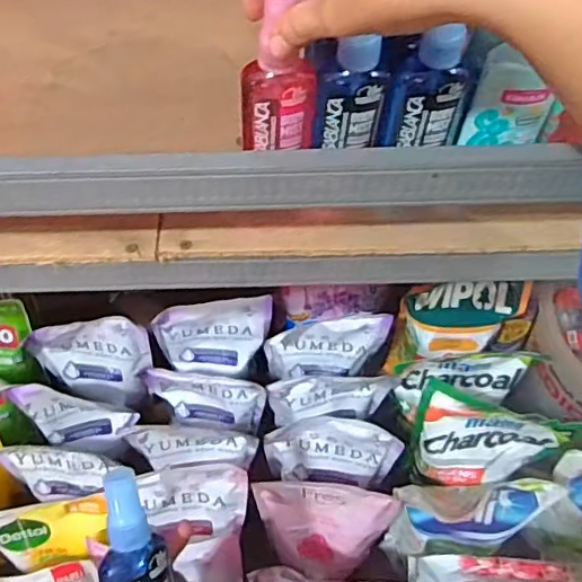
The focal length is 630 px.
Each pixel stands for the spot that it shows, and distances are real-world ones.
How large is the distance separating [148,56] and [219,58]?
0.06m

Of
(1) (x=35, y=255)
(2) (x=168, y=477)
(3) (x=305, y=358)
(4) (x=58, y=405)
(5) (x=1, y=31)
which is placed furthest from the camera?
(3) (x=305, y=358)

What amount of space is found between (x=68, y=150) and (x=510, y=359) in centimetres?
46.6

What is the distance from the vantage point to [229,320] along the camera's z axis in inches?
27.42

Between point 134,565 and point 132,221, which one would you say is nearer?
point 134,565

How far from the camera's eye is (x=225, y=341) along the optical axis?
2.371 feet

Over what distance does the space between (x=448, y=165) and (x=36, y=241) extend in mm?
257

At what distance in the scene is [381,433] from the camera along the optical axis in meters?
0.60

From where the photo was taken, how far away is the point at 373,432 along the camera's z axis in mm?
600

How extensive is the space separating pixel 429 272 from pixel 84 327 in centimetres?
39.5

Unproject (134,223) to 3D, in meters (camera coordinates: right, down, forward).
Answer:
(-0.103, -0.044, 0.409)

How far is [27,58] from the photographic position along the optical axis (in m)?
0.50

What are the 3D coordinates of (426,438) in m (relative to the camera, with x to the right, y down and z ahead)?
(0.134, 0.146, 0.632)

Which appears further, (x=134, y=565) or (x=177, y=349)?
(x=177, y=349)

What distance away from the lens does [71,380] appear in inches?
28.37

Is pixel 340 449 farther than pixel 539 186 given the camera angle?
Yes

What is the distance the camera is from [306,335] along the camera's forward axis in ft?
2.26

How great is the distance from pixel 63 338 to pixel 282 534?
12.10 inches

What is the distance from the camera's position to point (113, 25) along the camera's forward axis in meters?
0.52

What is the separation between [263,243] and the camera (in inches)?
16.01

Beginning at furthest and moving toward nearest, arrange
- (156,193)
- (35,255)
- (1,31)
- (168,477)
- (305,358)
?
(305,358) → (168,477) → (1,31) → (35,255) → (156,193)

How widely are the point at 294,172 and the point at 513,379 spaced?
1.386 ft

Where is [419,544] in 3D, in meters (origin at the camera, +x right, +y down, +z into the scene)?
(0.124, 0.247, 0.618)
